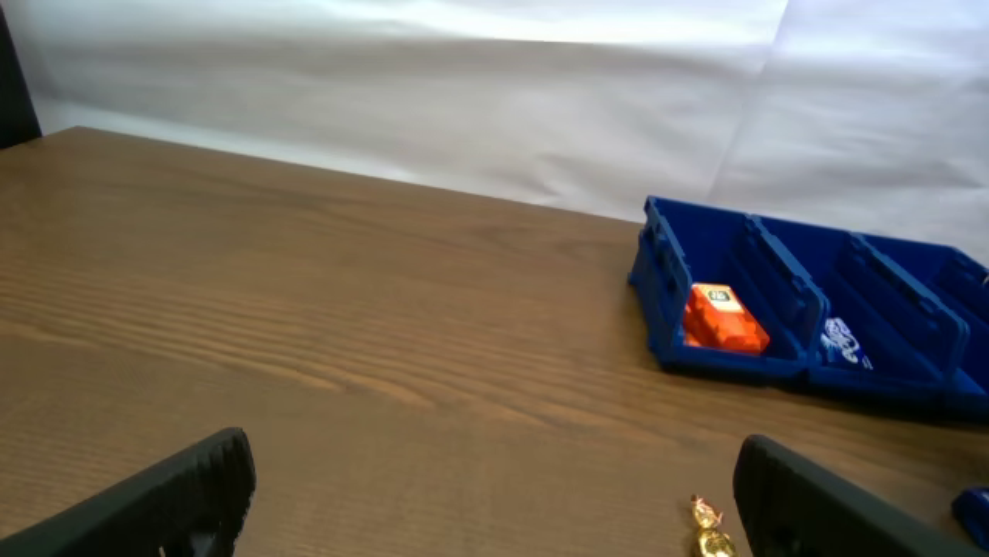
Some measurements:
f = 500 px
How far should the hand move laterally to line up with the orange box at <722, 327>, in metres? Leave out the unit. Count right as positive.
+0.160
how far is the blue three-bin tray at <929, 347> off the gripper centerline, left or right, in metres? Leave out the unit. Count right as positive.
+0.311
What is the remaining forward travel for the fingers to reach the orange box at <722, 327>, in metres? Leave out the unit.
0.255
